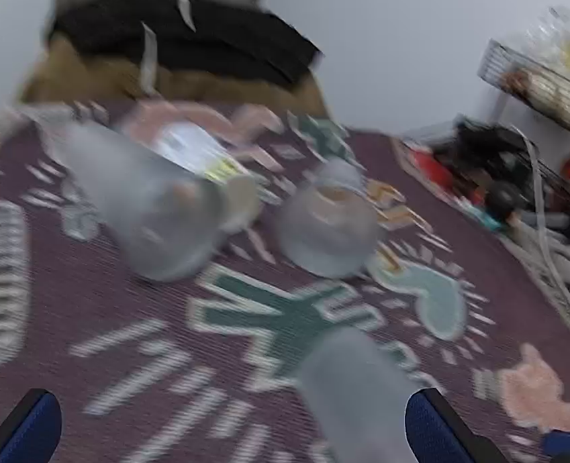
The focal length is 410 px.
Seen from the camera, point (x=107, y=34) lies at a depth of 56.7 centimetres.
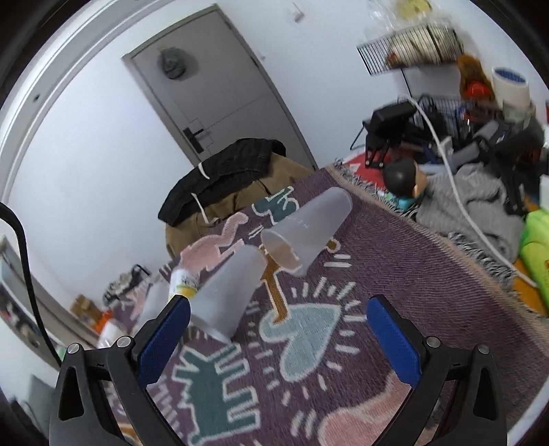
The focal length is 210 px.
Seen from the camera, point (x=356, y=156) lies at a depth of 51.4 centimetres.
